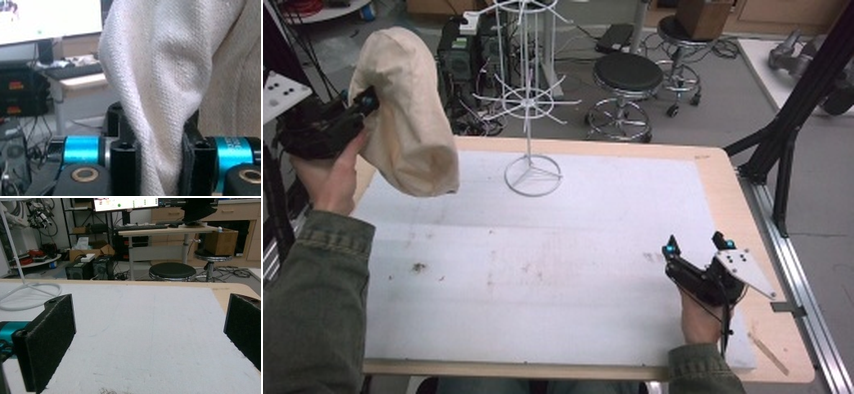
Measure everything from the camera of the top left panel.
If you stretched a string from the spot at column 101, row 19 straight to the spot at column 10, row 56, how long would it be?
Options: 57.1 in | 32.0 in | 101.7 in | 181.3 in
57.1 in
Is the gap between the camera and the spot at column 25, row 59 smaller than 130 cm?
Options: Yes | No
No
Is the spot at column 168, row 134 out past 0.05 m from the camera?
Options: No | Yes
Yes
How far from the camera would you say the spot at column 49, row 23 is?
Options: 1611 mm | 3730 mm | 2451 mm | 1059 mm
1611 mm
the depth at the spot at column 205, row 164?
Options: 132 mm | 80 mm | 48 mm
80 mm
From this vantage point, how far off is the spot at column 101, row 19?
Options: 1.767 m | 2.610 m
1.767 m
